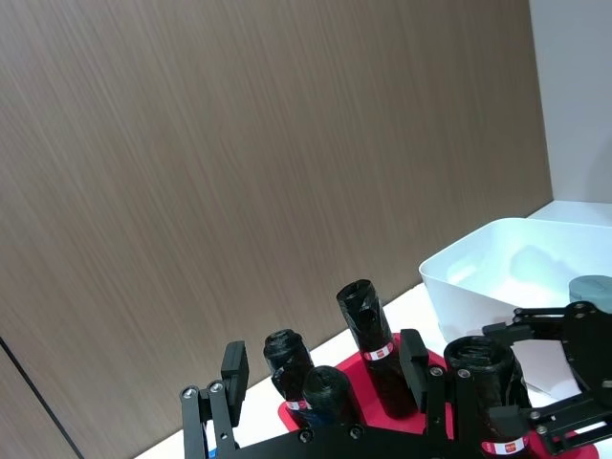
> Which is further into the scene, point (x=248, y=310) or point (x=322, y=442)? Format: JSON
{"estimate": "point (x=248, y=310)"}
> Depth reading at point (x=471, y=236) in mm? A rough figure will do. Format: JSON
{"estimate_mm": 557}
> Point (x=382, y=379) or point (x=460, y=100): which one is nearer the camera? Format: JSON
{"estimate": "point (x=382, y=379)"}
